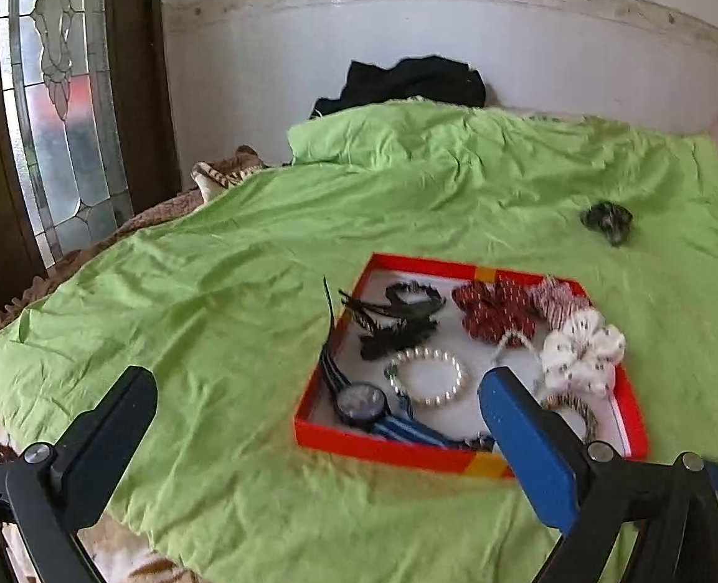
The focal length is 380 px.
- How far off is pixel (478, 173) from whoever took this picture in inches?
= 27.5
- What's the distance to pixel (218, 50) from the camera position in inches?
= 39.3
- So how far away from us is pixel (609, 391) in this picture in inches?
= 11.2
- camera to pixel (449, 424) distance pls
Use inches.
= 10.8
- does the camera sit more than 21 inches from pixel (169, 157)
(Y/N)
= Y
